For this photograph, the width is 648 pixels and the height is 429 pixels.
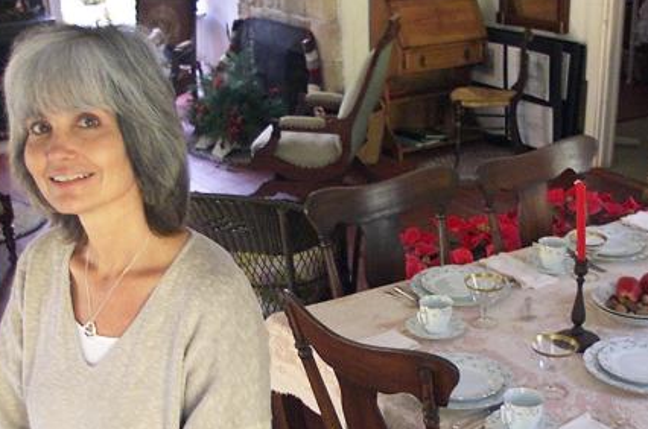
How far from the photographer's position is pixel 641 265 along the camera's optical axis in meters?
2.58

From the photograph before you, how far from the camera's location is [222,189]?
18.9 ft

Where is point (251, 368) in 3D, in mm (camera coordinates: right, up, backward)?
(-92, -200, -1256)

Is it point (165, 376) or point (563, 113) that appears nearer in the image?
point (165, 376)

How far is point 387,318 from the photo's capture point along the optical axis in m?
2.30

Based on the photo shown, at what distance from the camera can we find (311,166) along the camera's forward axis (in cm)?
515

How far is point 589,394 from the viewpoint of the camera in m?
1.94

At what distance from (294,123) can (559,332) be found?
3403mm

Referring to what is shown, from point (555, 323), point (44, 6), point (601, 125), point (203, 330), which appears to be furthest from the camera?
point (44, 6)

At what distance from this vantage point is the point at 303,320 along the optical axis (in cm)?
187

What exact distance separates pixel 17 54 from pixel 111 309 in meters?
0.36

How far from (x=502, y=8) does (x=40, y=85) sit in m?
5.41

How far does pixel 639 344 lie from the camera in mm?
2090

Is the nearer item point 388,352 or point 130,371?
point 130,371

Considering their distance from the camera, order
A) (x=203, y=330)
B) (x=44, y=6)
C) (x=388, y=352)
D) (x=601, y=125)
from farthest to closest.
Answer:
(x=44, y=6) > (x=601, y=125) > (x=388, y=352) > (x=203, y=330)

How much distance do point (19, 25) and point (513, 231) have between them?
17.0 ft

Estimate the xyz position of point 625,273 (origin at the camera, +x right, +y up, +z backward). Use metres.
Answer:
(0.80, -0.15, -2.52)

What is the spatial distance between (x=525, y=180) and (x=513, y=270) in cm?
46

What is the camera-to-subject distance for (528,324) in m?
2.26

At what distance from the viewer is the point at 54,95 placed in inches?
51.0

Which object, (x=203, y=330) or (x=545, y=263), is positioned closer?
(x=203, y=330)

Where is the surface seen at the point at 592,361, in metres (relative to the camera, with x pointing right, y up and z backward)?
(0.58, -0.32, -2.03)

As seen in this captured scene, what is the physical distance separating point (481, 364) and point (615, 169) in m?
4.20
